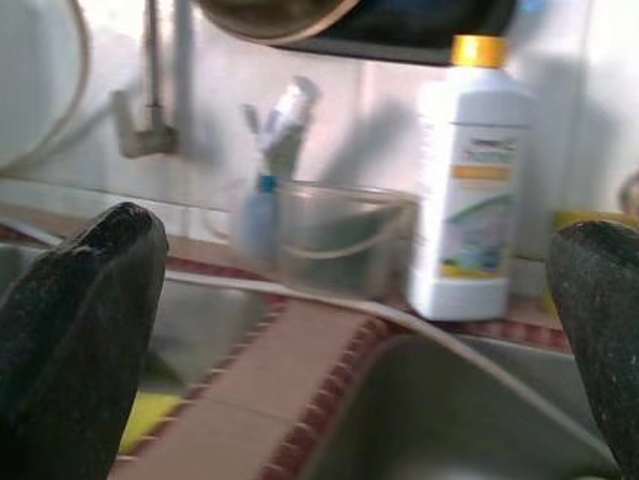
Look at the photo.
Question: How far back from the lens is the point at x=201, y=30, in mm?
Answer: 586 mm

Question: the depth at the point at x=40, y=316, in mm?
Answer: 63 mm

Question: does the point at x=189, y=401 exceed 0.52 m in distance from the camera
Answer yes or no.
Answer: no

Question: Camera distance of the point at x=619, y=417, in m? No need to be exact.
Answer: 0.09 m

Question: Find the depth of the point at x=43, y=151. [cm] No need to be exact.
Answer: 69 cm

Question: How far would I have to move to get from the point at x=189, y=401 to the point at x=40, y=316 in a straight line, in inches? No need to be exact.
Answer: 12 in

